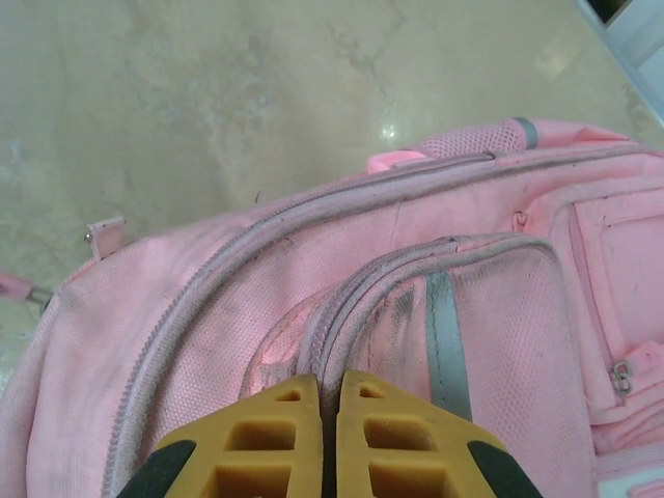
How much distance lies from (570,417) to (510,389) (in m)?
0.025

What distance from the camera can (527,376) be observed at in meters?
0.125

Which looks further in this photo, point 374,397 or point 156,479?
point 374,397

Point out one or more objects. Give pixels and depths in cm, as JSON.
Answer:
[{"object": "table", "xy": [208, 104], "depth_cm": 32.4}]

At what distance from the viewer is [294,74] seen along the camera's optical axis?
1.136ft

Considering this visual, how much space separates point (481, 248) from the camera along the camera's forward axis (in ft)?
0.426

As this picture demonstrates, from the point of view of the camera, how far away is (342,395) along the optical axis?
7.8 centimetres

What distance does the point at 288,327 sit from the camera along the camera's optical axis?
11.2 cm

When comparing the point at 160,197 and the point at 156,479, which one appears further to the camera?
the point at 160,197

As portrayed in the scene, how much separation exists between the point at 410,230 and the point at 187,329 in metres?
0.081

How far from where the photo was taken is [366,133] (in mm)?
336

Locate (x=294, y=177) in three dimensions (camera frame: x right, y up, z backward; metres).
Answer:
(-0.027, 0.052, -0.312)

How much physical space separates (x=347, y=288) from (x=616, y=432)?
0.429 ft

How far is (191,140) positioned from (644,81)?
1.646 feet

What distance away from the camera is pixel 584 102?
381 millimetres

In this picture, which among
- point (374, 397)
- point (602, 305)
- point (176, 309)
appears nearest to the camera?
point (374, 397)

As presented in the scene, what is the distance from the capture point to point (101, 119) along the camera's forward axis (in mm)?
307

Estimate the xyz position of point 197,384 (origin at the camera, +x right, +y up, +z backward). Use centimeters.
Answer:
(-3.4, -3.5, -10.3)
